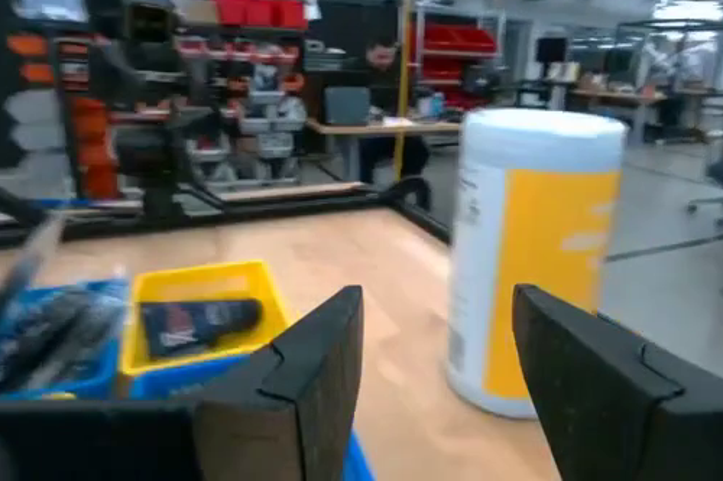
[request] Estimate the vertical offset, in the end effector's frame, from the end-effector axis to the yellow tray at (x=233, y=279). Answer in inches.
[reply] 6.0 in down
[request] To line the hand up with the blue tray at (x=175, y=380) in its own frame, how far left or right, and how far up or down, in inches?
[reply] 5.7 in to the left, 5.4 in down
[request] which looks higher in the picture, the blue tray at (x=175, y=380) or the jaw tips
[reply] the jaw tips
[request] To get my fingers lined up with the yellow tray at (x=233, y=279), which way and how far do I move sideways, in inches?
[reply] 6.4 in to the left
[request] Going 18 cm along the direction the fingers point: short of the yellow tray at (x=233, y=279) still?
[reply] yes
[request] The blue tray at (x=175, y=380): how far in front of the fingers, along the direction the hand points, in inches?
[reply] about 5.5 in
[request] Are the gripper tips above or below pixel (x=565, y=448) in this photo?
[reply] above
